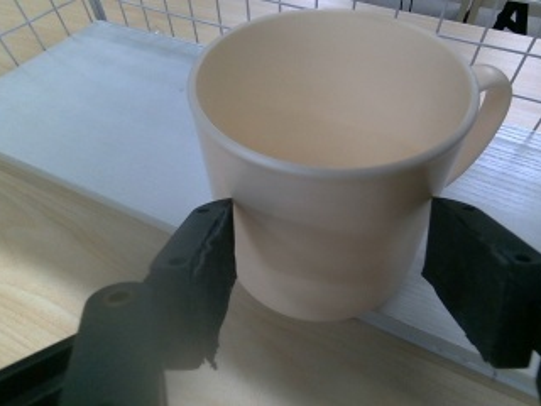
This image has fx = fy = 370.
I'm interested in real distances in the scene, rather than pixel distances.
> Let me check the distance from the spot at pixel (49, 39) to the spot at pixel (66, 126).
15.8cm.
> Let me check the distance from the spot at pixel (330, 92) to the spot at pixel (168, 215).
10.1cm.
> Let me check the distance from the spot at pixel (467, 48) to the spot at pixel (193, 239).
32.8cm.
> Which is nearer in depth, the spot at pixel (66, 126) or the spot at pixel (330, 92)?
The spot at pixel (330, 92).
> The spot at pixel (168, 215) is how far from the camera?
19.2cm.
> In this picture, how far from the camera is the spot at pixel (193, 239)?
7.9cm.
